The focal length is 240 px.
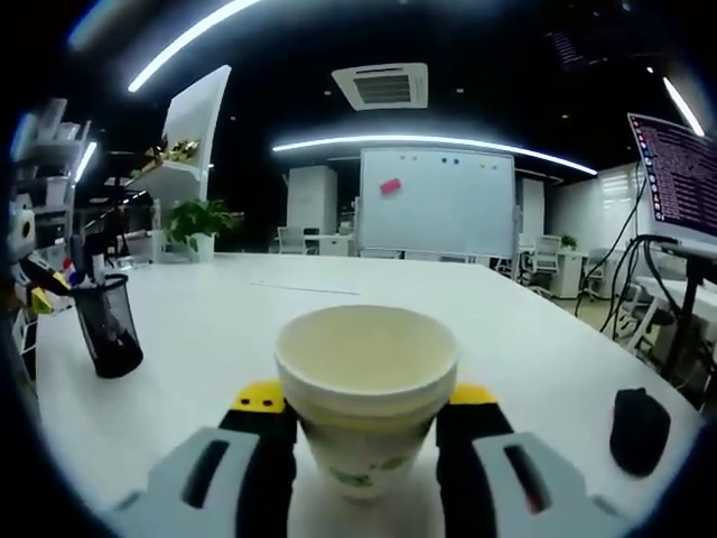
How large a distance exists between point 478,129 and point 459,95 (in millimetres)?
1125

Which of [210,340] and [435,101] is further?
[435,101]

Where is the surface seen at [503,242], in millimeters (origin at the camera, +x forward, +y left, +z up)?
(1156, -751, 149)

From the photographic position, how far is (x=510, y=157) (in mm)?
1055

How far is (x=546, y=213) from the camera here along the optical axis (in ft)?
17.14

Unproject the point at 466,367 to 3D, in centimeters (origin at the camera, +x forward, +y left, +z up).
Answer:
(22.3, -10.5, -10.5)

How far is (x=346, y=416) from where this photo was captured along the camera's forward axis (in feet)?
0.18

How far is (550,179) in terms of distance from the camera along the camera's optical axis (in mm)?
4723

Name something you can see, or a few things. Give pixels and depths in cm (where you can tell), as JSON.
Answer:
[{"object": "pen holder", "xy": [109, 325]}, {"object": "table", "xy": [224, 336], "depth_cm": 26.5}]

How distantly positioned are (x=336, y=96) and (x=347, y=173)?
356.2 cm

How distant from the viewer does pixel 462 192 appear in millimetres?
1168

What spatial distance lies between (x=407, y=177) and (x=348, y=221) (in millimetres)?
5269

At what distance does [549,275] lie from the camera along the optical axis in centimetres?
312.0

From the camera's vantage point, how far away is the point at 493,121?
2.84 metres

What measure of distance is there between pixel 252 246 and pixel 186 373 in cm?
555.9

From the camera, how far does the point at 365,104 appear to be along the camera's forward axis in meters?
2.44

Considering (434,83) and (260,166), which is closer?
(434,83)

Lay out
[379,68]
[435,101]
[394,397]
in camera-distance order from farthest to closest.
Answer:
[435,101] > [379,68] > [394,397]
